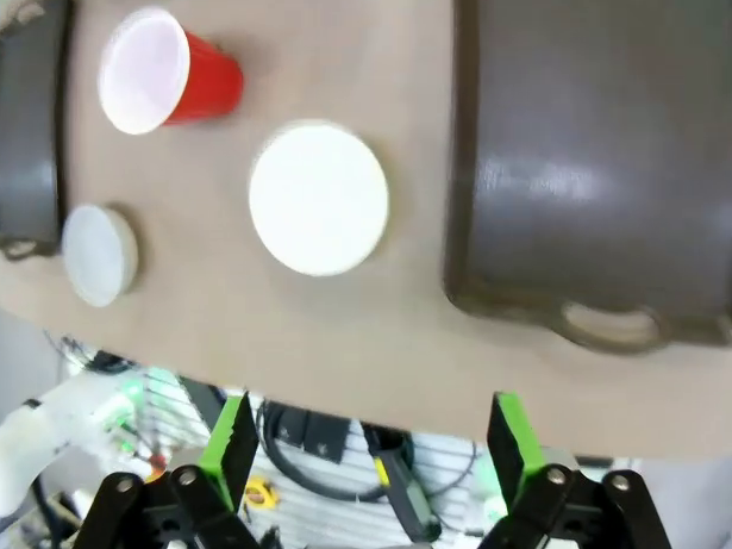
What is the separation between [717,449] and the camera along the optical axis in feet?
1.018

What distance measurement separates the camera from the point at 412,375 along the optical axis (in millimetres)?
386

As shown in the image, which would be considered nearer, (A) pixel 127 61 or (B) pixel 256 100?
(A) pixel 127 61

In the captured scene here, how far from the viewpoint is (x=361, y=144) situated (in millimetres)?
308

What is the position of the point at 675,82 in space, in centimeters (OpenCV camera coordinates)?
(24.9, -15.6, 25.9)

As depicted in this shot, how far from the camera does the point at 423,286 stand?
1.199ft

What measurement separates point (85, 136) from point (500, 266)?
50.3 centimetres

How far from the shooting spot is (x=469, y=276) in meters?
0.344

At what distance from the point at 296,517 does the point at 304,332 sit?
453 millimetres

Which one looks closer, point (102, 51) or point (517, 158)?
point (517, 158)

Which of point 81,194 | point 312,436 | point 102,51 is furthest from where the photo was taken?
point 312,436

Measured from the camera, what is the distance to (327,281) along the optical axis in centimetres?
39.0

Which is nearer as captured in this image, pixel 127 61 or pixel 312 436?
pixel 127 61

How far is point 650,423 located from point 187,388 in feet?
2.096

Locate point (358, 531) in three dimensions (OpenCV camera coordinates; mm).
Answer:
(-11, 431, 637)

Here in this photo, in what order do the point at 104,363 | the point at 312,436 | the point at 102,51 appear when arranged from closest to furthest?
the point at 102,51
the point at 312,436
the point at 104,363

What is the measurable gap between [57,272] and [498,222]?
579 millimetres

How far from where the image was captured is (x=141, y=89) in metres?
0.285

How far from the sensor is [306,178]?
1.070 feet

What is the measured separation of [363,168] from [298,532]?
2.179ft

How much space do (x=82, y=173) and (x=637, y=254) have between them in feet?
2.005

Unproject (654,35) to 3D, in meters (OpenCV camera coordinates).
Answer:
(0.233, -0.195, 0.254)

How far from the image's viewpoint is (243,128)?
14.99 inches
